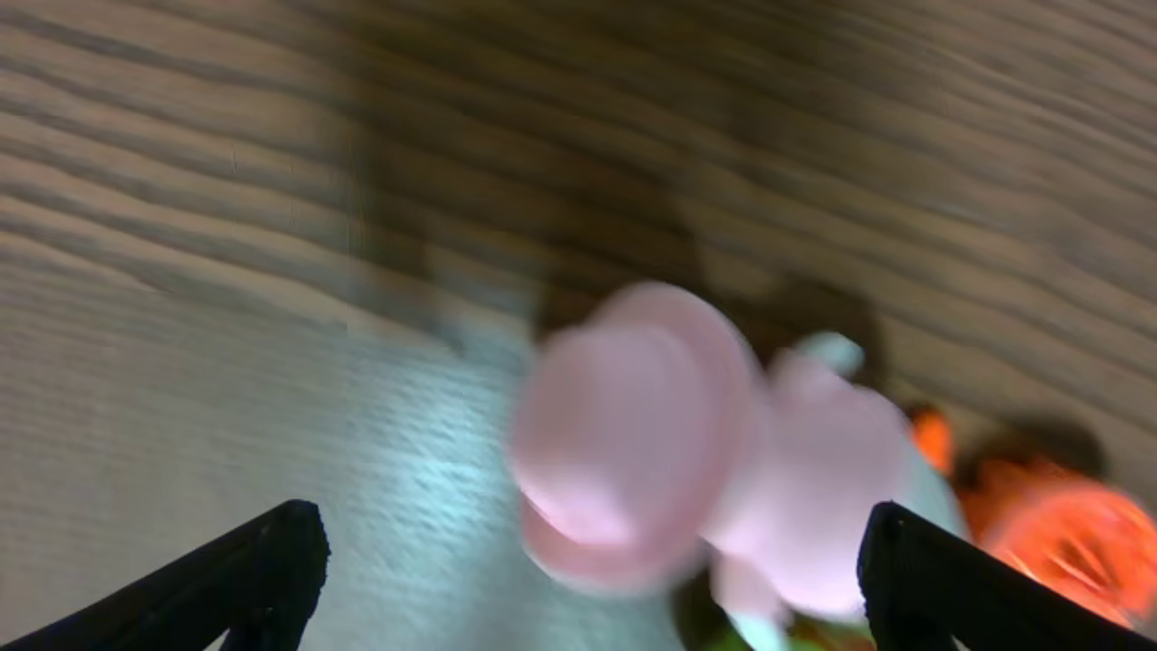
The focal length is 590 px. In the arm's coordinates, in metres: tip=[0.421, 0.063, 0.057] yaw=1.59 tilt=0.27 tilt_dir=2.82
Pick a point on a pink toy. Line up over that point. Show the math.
Pink toy: pixel (669, 434)
Spot straight below the gripper: (568, 482)
Offset right in the picture ≈ 0.018 m
Offset up in the picture ≈ 0.012 m
Picture right, in the arm's axes = (cos(yaw), sin(yaw)) = (cos(1.59), sin(1.59)) = (-0.019, 1.000)
Picture up, in the arm's axes = (-sin(yaw), cos(yaw)) = (-1.000, -0.019)
Move = offset right * picture right + offset up * picture up = 0.018 * (-0.019, 1.000) + 0.012 * (-1.000, -0.019) = (-0.012, 0.018) m
Goal = tip + move = (0.421, 0.063) + (-0.012, 0.018) = (0.409, 0.081) m
Length of the move = sqrt((-0.012)^2 + 0.018^2) = 0.022 m
Lined up before the move (within 0.02 m)? 0.022 >= 0.02, so no
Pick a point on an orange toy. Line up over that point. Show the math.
Orange toy: pixel (1067, 541)
Spot straight below the gripper: (568, 482)
Offset right in the picture ≈ 0.135 m
Offset up in the picture ≈ -0.034 m
Picture right, in the arm's axes = (cos(yaw), sin(yaw)) = (cos(1.59), sin(1.59)) = (-0.019, 1.000)
Picture up, in the arm's axes = (-sin(yaw), cos(yaw)) = (-1.000, -0.019)
Move = offset right * picture right + offset up * picture up = 0.135 * (-0.019, 1.000) + (-0.034) * (-1.000, -0.019) = (0.031, 0.136) m
Goal = tip + move = (0.421, 0.063) + (0.031, 0.136) = (0.452, 0.199) m
Length of the move = sqrt(0.031^2 + 0.136^2) = 0.139 m
Lined up before the move (within 0.02 m)? 0.139 >= 0.02, so no
